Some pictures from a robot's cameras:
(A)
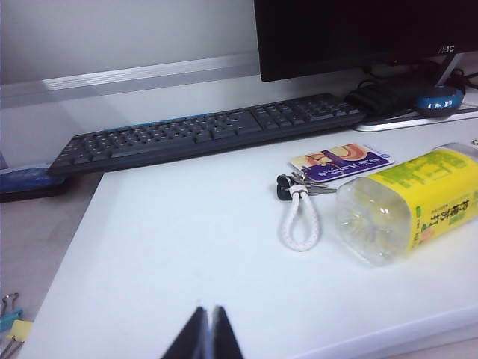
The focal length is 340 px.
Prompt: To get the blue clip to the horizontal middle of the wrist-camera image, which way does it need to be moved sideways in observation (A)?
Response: right

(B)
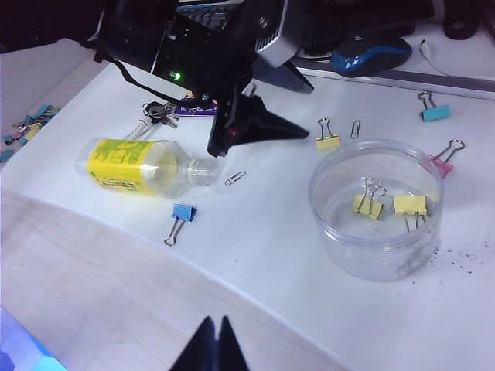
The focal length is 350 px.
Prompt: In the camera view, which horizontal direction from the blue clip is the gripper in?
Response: left

